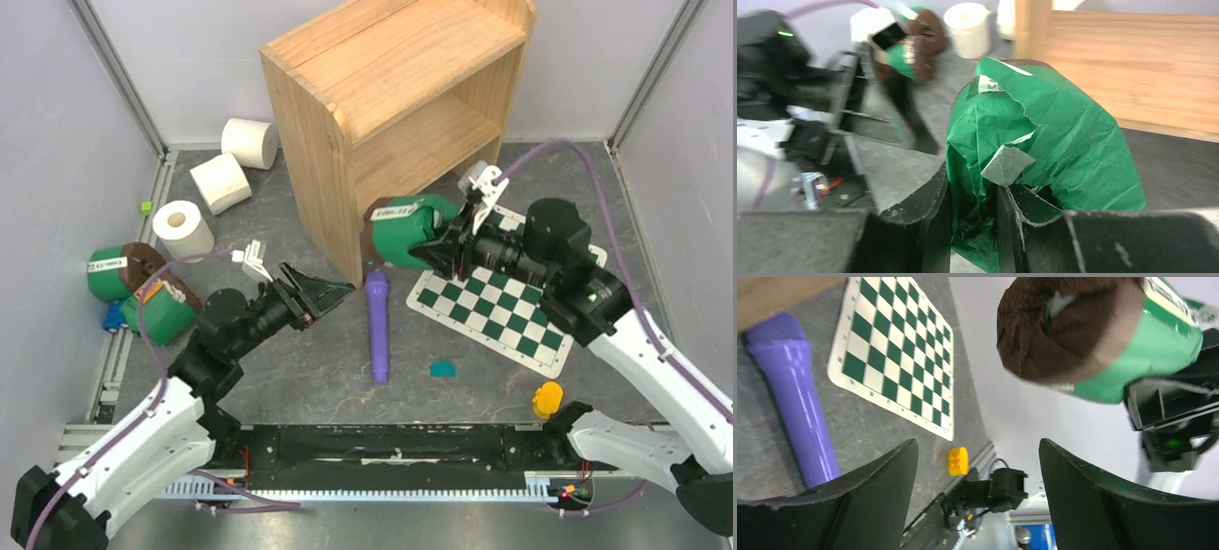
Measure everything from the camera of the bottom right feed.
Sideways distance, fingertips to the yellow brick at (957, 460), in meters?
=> 0.051 meters to the left.
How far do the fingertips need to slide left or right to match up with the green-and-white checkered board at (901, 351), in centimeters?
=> 15.0 centimeters to the left or so.
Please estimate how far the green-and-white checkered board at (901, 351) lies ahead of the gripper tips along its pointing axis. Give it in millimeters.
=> Around 310 millimeters forward.
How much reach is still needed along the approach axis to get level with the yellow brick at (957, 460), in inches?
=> Still 7.5 inches.
